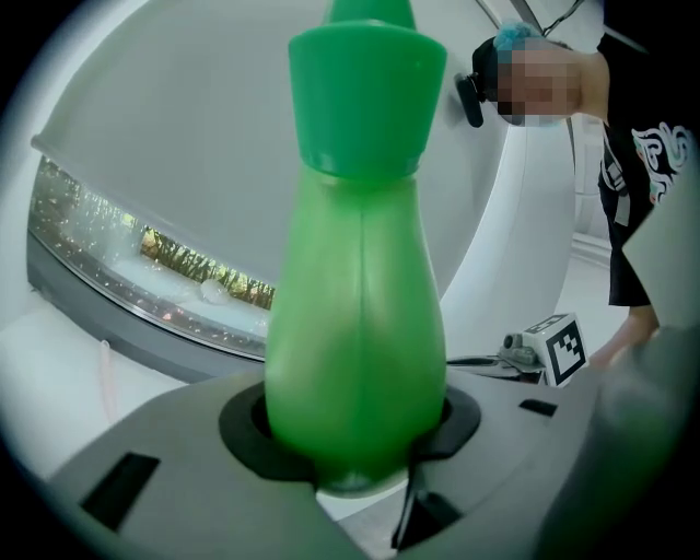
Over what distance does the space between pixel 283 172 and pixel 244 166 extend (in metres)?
0.04

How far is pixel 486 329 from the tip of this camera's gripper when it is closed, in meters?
0.32

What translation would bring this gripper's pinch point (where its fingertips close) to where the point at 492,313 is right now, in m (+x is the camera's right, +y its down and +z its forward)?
(0.280, 0.017, 0.162)

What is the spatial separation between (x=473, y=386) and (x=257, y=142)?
23.9 cm

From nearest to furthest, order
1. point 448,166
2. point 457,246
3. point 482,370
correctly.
point 482,370
point 448,166
point 457,246

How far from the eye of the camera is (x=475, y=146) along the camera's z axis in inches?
9.11

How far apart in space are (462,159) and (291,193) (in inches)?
11.86

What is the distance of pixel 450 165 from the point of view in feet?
0.72

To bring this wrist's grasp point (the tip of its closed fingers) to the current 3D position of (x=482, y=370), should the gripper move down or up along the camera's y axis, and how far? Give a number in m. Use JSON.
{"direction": "down", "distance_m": 0.043}

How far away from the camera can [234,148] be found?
0.362 feet

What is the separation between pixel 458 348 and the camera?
318 millimetres

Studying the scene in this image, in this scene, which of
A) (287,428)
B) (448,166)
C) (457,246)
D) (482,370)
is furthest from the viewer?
(457,246)

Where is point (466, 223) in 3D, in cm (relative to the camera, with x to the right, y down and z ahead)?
(22.9, -11.0, 28.1)

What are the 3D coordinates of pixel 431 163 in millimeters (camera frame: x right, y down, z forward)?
(120, -173, 203)

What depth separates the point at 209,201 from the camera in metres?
0.12

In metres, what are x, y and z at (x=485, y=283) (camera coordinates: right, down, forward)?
(0.282, 0.010, 0.293)

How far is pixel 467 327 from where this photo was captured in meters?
0.31

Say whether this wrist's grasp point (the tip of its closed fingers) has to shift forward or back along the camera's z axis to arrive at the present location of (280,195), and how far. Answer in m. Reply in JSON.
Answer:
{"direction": "forward", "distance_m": 0.037}

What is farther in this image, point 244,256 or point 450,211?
point 450,211

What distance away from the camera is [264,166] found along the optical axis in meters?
0.13

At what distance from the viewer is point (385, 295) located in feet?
0.18

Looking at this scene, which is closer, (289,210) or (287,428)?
(287,428)

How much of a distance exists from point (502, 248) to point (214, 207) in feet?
1.57

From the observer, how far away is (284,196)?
0.15 m

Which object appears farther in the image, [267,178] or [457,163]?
[457,163]

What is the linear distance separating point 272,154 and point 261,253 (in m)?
0.10

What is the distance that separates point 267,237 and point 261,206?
0.03m
